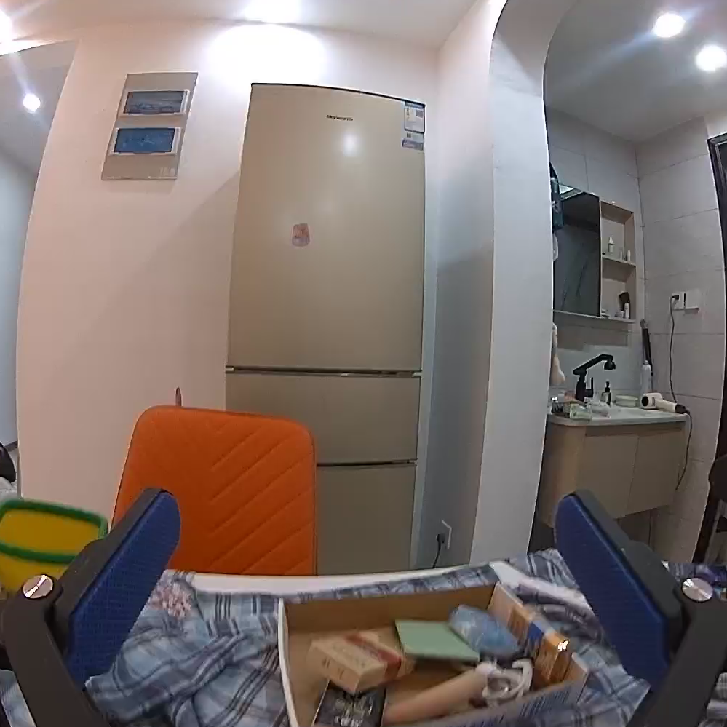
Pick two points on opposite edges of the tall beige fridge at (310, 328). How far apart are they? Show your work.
Actual size ≈ 50.7 cm
Edges: (229, 326), (421, 333)
Size in the image = √((421 − 229)² + (333 − 326)²) = 192 px
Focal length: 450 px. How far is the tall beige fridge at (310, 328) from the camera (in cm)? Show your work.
Depth = focal length × actual size ÷ size in the image = 450 × 50.7 ÷ 192 = 118.8 cm
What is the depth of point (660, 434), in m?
1.53
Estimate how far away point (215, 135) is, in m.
1.52
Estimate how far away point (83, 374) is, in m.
1.45
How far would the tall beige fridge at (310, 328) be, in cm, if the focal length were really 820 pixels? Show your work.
Depth = focal length × actual size ÷ size in the image = 820 × 50.7 ÷ 192 = 216.5 cm
